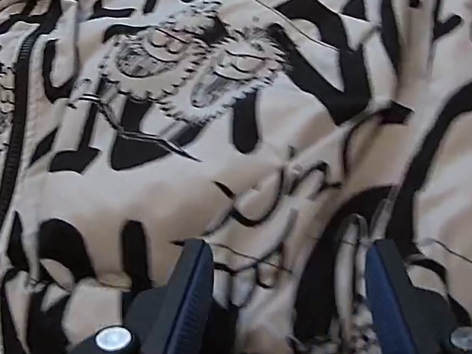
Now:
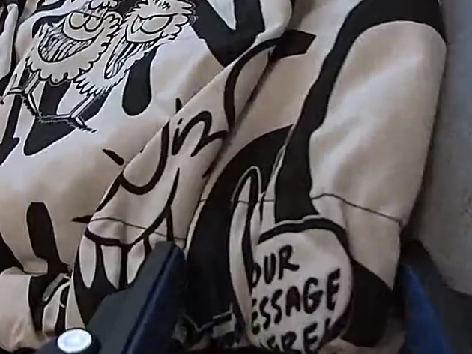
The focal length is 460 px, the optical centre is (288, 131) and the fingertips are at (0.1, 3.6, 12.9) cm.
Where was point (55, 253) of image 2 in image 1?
[143, 270]
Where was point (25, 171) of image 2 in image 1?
[118, 187]
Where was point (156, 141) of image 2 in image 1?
[273, 182]
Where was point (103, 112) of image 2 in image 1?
[203, 142]
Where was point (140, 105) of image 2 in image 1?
[248, 144]
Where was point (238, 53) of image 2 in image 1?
[350, 115]
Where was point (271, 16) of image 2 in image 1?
[379, 87]
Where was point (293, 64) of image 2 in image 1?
[394, 132]
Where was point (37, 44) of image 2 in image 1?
[113, 54]
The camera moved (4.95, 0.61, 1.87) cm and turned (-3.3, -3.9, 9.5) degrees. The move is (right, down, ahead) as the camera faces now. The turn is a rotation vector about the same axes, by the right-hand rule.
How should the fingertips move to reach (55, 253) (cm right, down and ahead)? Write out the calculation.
Same point in image 1: (143, 270)
Lens distortion: too large to triangulate
Depth ≈ 14.1 cm
Right of the camera ≈ -8.1 cm
Down from the camera ≈ 4.2 cm
Offset = (right, down, depth) - fingertips = (-8.1, 4.2, 14.1) - (0.1, 3.6, 12.9) = (-8.2, 0.6, 1.2) cm
Between the fingers? no
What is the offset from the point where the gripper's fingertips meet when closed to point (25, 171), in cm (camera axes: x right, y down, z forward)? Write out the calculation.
Same point in image 1: (118, 187)
Lens distortion: too large to triangulate
Depth ≈ 15.5 cm
Right of the camera ≈ -10.0 cm
Down from the camera ≈ 1.5 cm
Offset = (right, down, depth) - fingertips = (-10.0, 1.5, 15.5) - (0.1, 3.6, 12.9) = (-10.1, -2.1, 2.6) cm
Between the fingers? no
